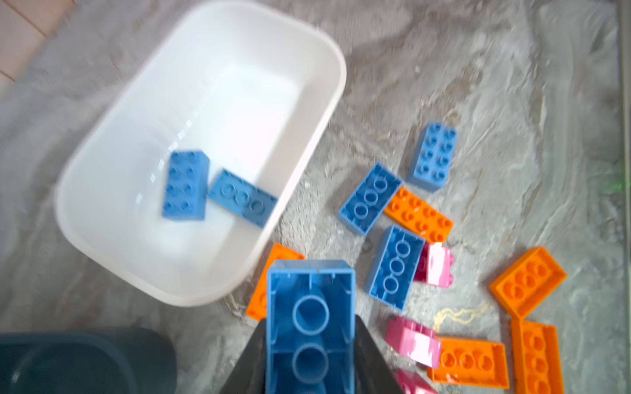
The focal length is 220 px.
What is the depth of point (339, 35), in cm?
28.8
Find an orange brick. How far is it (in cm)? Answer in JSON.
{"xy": [535, 275], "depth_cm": 20.7}
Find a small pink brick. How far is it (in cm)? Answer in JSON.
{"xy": [412, 339], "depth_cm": 17.6}
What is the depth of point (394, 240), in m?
0.21
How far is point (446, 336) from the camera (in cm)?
20.5
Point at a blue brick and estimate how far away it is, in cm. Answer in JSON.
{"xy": [391, 278], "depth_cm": 19.8}
